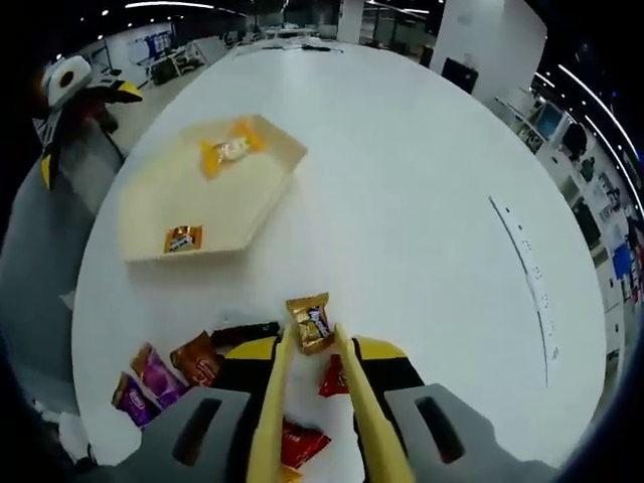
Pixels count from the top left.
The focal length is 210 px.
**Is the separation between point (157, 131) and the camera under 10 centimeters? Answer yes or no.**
No.

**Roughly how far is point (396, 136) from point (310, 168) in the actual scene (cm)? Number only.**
16.3

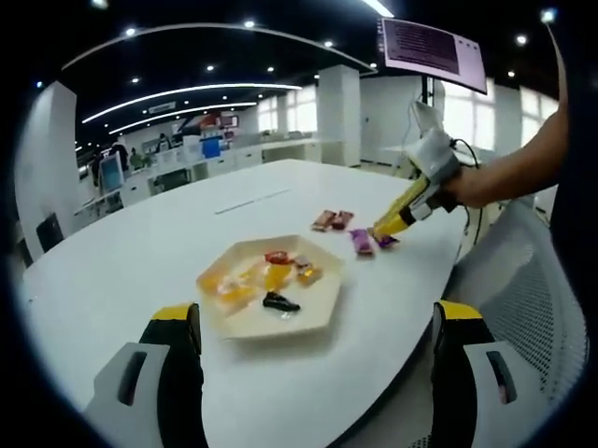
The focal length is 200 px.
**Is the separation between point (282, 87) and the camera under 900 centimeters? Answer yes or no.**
Yes.

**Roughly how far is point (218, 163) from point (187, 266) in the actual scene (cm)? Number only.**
224.2

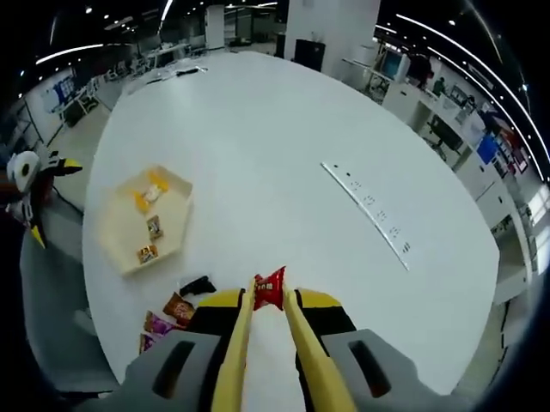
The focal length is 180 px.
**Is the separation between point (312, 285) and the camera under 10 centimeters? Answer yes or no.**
No.

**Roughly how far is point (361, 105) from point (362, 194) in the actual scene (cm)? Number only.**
53.8

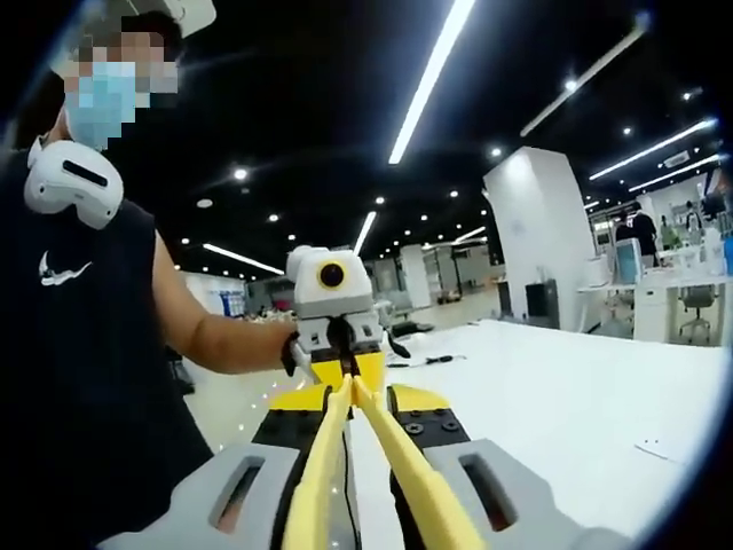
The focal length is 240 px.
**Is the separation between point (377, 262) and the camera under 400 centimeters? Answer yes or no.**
No.

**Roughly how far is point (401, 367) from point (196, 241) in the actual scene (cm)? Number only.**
470.7

